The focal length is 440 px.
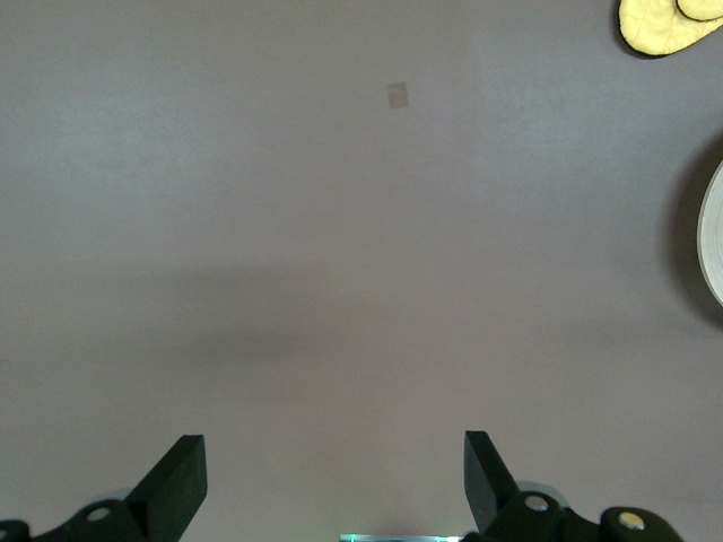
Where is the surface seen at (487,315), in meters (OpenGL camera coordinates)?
(0.164, -0.053, -0.588)

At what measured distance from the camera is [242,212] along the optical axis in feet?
1.899

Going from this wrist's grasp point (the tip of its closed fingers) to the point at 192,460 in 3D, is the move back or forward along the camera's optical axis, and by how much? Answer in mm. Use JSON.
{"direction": "back", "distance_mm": 26}

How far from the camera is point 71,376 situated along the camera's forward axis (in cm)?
63.8

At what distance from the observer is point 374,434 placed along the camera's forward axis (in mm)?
631

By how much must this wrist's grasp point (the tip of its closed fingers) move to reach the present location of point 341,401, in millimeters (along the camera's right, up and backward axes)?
(-23, -117, -459)

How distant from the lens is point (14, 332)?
629mm

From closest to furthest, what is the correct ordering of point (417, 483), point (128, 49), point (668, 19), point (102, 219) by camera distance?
point (668, 19) → point (128, 49) → point (102, 219) → point (417, 483)

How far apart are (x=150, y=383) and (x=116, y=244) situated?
0.674 feet

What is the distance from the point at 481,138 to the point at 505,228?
0.387ft

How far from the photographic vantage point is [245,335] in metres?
0.612

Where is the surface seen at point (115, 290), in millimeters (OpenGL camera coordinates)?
(-349, -21, -609)

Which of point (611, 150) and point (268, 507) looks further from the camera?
point (268, 507)

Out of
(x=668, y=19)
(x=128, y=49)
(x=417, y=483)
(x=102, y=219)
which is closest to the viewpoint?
(x=668, y=19)

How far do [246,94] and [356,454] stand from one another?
20.36 inches

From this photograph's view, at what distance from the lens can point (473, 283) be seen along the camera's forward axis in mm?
580

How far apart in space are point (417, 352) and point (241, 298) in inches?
9.98

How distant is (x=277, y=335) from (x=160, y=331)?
0.549 ft

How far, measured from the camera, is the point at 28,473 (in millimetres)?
674

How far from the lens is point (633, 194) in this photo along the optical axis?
55.0cm

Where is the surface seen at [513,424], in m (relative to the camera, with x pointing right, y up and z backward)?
(0.210, -0.210, -0.617)

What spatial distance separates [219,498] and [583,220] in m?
0.659

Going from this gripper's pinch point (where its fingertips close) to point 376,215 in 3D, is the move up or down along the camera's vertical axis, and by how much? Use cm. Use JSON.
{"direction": "up", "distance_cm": 14.1}

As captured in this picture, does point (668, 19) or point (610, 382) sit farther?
point (610, 382)

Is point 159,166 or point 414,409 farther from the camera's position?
point 414,409

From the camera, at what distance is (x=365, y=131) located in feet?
1.806

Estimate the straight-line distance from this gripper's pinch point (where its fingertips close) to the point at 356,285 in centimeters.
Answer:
42.7
